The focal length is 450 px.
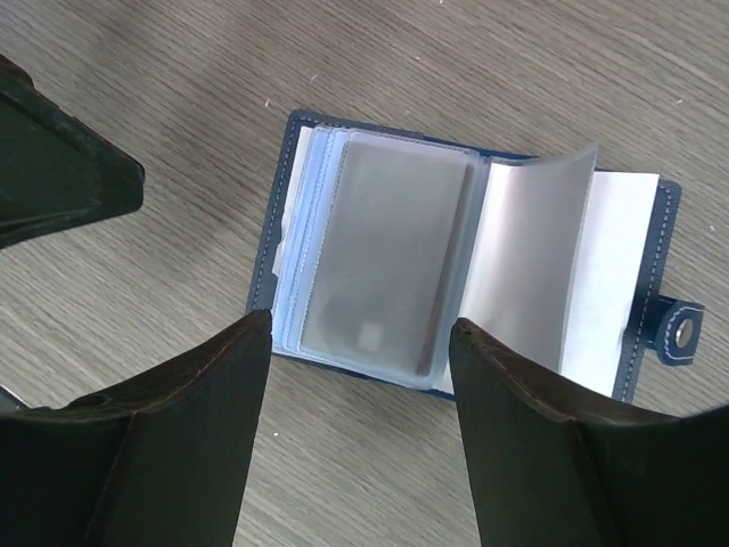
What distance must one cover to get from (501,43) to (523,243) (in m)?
0.087

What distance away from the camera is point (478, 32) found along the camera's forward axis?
18.5 centimetres

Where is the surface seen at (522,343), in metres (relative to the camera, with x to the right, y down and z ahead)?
(0.057, 0.026, 0.162)

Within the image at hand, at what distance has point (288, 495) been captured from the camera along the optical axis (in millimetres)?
190

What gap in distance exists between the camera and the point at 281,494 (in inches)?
7.51

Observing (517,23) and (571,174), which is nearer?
(571,174)

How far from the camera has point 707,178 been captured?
0.178m

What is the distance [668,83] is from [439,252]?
11.7 centimetres

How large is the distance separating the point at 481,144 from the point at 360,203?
0.056m

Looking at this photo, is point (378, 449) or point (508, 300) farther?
point (378, 449)

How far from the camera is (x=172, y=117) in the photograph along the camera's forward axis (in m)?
0.195

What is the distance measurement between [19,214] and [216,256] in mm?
99

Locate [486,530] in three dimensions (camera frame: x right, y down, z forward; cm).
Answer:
(2.9, 6.1, 10.5)

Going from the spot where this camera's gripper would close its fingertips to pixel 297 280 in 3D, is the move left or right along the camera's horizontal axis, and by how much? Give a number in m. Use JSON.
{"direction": "left", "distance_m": 0.025}

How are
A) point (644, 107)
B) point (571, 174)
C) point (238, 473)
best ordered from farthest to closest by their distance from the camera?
point (644, 107)
point (571, 174)
point (238, 473)

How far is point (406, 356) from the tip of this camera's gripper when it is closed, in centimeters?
3.5

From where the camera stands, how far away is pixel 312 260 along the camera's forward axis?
7.15 inches

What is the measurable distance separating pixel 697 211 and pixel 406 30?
0.462 ft

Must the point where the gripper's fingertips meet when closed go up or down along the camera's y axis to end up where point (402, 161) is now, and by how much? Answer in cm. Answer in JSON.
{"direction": "up", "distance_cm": 6.3}

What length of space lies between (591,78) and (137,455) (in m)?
0.202

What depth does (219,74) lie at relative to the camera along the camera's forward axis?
0.194 meters

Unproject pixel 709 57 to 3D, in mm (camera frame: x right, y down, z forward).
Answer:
(138, -87, 178)

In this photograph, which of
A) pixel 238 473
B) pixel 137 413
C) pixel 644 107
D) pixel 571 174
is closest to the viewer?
pixel 137 413

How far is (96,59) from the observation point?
19.8 centimetres

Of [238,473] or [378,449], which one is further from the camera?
[378,449]

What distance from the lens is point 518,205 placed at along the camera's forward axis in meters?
0.169

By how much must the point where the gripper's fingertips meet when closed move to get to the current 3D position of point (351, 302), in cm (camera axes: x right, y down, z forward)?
(-0.3, -0.6, 2.9)
